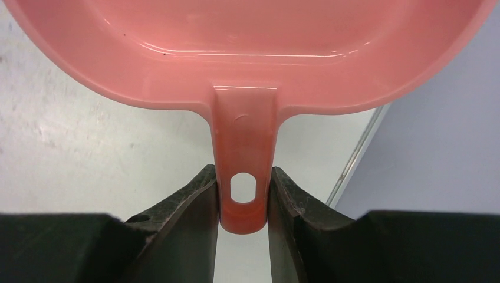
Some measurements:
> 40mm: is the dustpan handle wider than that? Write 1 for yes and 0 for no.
0
